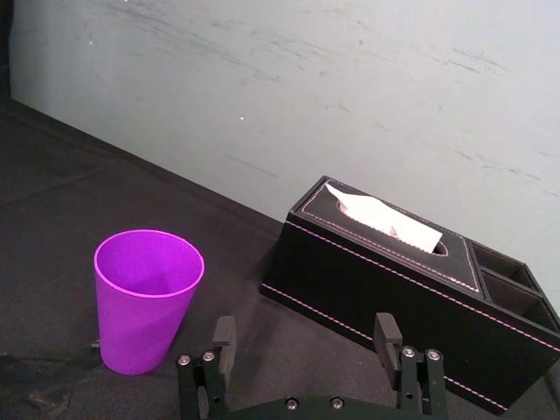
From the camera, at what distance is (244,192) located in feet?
2.537

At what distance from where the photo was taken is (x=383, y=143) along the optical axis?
63.7 cm

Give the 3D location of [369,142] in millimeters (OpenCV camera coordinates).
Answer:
(161, -137, 645)

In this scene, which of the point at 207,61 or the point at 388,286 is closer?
the point at 388,286

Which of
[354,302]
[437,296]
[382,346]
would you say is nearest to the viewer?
[382,346]

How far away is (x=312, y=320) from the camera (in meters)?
0.328

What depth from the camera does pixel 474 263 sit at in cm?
31.8

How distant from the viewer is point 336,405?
0.120 meters

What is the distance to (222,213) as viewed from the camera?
1.461 ft

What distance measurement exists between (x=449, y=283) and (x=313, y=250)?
11.2 centimetres

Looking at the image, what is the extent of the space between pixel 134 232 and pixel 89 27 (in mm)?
763

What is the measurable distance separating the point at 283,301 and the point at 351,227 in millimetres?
97

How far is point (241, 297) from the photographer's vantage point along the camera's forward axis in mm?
327

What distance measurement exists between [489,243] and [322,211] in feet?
1.571

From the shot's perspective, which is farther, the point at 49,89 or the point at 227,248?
the point at 49,89

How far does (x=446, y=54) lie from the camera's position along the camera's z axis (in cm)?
55.7

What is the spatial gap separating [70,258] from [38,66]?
0.805 metres

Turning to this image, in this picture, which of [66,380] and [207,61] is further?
[207,61]

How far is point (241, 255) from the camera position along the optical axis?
15.04 inches

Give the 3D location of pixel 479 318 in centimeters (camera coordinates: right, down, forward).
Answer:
(15.4, 8.1, 27.0)

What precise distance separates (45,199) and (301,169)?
0.459 meters

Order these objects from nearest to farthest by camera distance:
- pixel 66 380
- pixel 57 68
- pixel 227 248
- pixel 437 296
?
pixel 66 380, pixel 437 296, pixel 227 248, pixel 57 68

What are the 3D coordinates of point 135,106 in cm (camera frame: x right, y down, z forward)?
(-34.4, -25.4, 79.5)
